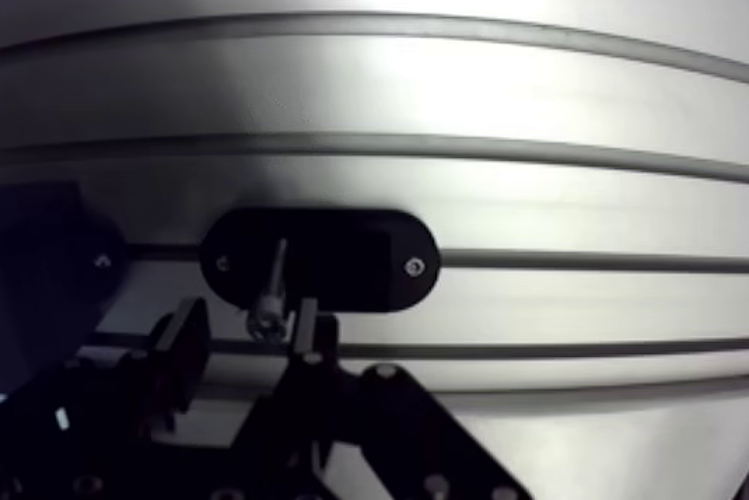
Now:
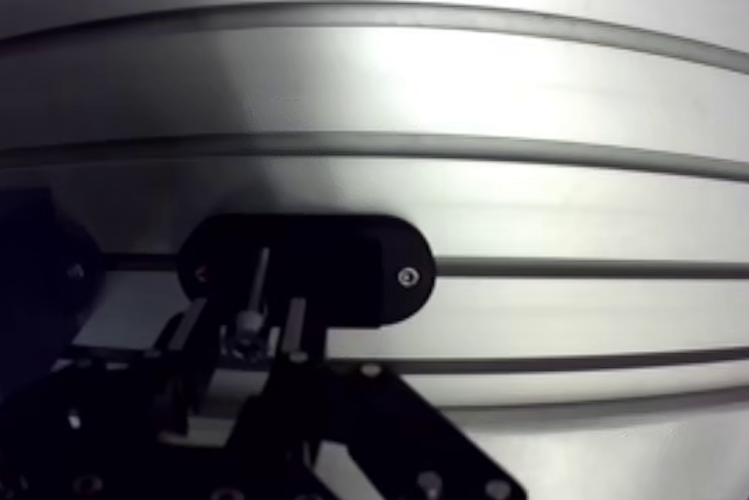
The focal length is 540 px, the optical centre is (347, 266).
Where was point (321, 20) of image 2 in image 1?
[332, 29]
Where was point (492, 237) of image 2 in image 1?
[492, 231]
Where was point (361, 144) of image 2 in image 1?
[370, 144]
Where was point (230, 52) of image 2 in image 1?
[243, 58]
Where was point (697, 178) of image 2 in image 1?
[688, 177]
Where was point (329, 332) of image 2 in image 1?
[340, 321]
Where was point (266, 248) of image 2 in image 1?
[284, 239]
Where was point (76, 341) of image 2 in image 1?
[99, 327]
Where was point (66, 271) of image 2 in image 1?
[92, 260]
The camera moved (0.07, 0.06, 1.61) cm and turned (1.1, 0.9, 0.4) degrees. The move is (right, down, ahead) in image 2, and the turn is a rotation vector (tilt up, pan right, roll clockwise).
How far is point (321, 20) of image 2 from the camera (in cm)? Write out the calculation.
In image 1: (332, 29)
Lens distortion: too large to triangulate
Estimated depth ≈ 18.4 cm
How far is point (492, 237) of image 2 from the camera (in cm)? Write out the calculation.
In image 1: (492, 231)
Lens distortion: small
Without the rotation = (492, 231) rotated by (-1.1, -0.9, -0.4) degrees = (483, 241)
Disparity in x = 483 - 492 = -9 px, too small to triangulate
Estimated depth ≈ 21.2 cm
